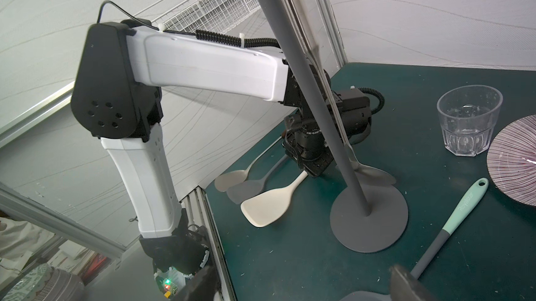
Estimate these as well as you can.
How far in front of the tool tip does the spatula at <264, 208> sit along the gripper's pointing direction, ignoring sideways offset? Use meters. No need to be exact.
I'd say 0.33 meters.

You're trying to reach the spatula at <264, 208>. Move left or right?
Left for the spatula at <264, 208>.

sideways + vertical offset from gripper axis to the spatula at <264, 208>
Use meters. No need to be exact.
You'd move 0.09 meters left and 0.23 meters down.

